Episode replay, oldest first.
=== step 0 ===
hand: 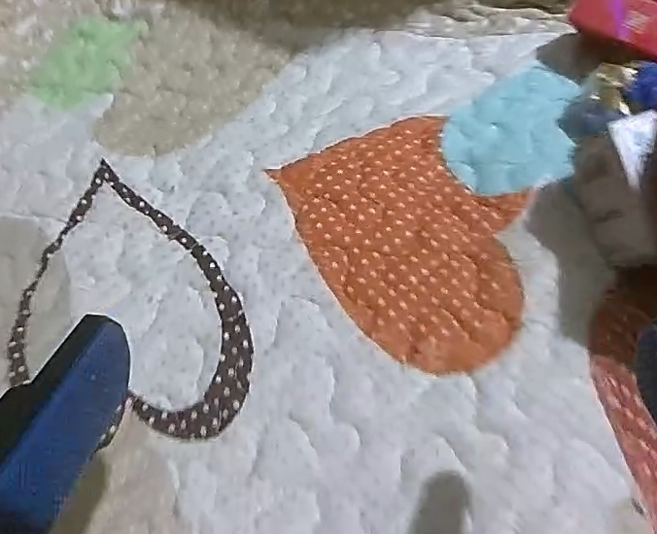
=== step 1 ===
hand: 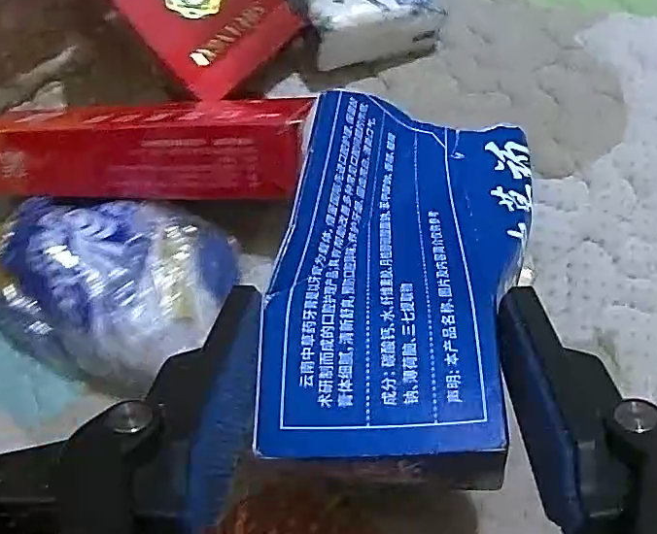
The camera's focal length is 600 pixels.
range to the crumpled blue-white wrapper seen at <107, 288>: 16.0 cm.
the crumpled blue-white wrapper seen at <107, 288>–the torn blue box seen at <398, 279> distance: 8.4 cm.
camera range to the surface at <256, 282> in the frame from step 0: 21.9 cm.
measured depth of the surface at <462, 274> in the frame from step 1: 12.5 cm.
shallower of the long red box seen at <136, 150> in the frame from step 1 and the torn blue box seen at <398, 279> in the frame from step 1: The torn blue box.
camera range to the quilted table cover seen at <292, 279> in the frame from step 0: 21.8 cm.
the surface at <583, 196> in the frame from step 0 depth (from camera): 20.3 cm.
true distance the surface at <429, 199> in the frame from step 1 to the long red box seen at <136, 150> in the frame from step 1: 8.8 cm.
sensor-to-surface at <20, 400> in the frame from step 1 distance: 18.0 cm.
